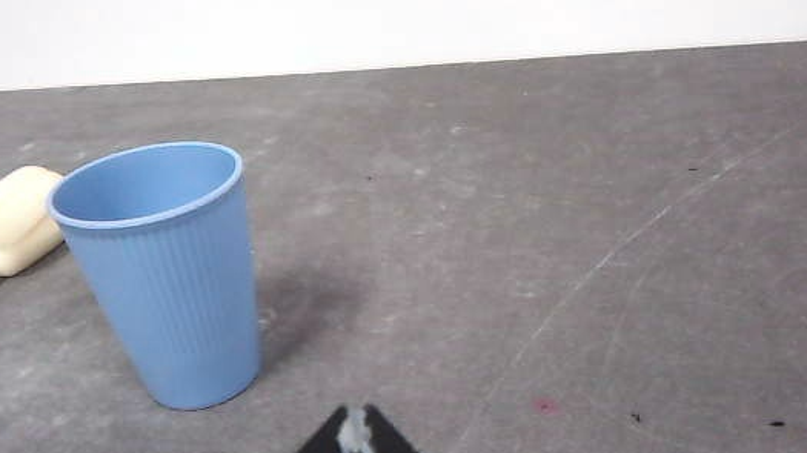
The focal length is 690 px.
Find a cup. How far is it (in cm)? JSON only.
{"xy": [151, 218], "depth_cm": 26.0}
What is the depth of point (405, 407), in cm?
30.8
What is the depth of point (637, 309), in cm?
34.5
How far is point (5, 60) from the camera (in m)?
0.852
